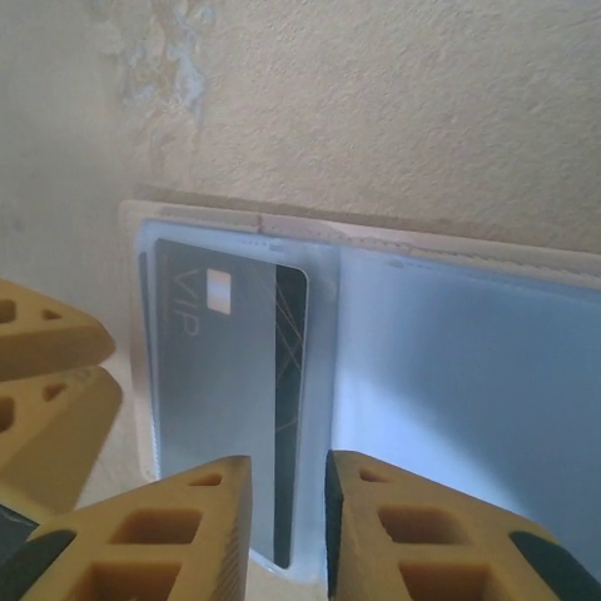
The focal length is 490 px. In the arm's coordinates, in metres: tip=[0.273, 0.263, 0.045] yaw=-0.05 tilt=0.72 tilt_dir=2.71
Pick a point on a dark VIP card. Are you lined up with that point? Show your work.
Dark VIP card: at (232, 312)
Where the gripper would land if lowered vertically: (372, 420)
Offset right in the picture: about -0.036 m
Offset up in the picture: about 0.022 m
Picture right, in the arm's axes = (cos(yaw), sin(yaw)) = (cos(-0.05), sin(-0.05)) = (0.999, -0.050)
Picture up, in the arm's axes = (-sin(yaw), cos(yaw)) = (0.050, 0.999)
Move = offset right * picture right + offset up * picture up = -0.036 * (0.999, -0.050) + 0.022 * (0.050, 0.999) = (-0.035, 0.024) m
Goal = tip + move = (0.273, 0.263) + (-0.035, 0.024) = (0.238, 0.287) m
Distance to move = sqrt((-0.035)^2 + 0.024^2) = 0.042 m
Lined up (within 0.02 m)? 0.042 >= 0.02, so no
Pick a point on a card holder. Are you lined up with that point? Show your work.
Card holder: at (521, 388)
Where the gripper would land if lowered vertically: (372, 420)
Offset right in the picture: about 0.031 m
Offset up in the picture: about 0.016 m
Picture right, in the arm's axes = (cos(yaw), sin(yaw)) = (cos(-0.05), sin(-0.05)) = (0.999, -0.050)
Picture up, in the arm's axes = (-sin(yaw), cos(yaw)) = (0.050, 0.999)
Move = offset right * picture right + offset up * picture up = 0.031 * (0.999, -0.050) + 0.016 * (0.050, 0.999) = (0.032, 0.014) m
Goal = tip + move = (0.273, 0.263) + (0.032, 0.014) = (0.305, 0.277) m
Distance to move = sqrt(0.032^2 + 0.014^2) = 0.035 m
Lined up (within 0.02 m)? 0.035 >= 0.02, so no
